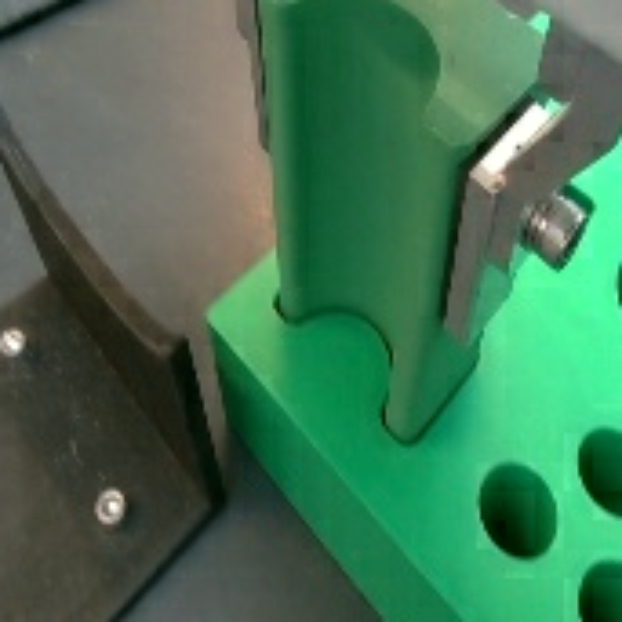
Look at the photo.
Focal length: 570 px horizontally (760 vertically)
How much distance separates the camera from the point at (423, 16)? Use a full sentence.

Looking through the camera, the point at (423, 16) is about 12.2 cm away.

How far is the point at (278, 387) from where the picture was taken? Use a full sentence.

The point at (278, 387) appears at a camera distance of 17.5 cm.

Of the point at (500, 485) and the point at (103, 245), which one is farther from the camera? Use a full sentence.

Of the point at (103, 245) and the point at (500, 485), the camera is farther from the point at (103, 245).

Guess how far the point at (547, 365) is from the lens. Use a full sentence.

From the lens, the point at (547, 365) is about 17.6 cm away.

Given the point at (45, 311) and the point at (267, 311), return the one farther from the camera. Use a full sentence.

In terms of distance to the camera, between the point at (45, 311) and the point at (267, 311) the larger belongs to the point at (45, 311).

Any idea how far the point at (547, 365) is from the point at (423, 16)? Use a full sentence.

The 3D distance between the point at (547, 365) and the point at (423, 16) comes to 9.6 cm.

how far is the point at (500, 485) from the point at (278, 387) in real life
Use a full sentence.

Going straight from the point at (278, 387) to the point at (500, 485) covers 7.0 cm.

